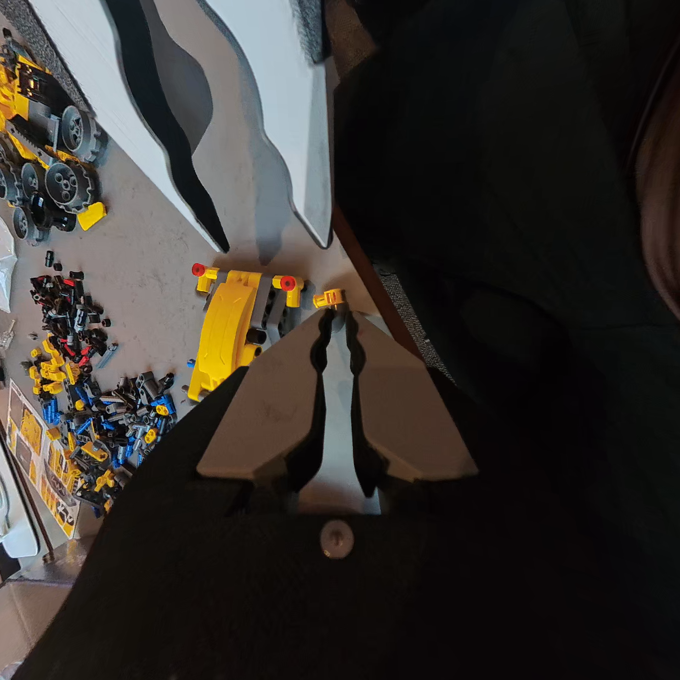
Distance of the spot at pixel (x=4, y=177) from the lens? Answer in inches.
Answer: 9.9 in
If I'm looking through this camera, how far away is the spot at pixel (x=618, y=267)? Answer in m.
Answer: 0.166 m
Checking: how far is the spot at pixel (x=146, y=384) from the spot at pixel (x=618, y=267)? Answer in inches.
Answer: 13.3 in
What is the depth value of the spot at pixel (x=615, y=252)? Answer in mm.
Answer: 162 mm
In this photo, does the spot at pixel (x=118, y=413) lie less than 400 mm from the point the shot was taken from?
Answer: yes
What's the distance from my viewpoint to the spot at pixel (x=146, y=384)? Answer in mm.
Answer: 235 mm
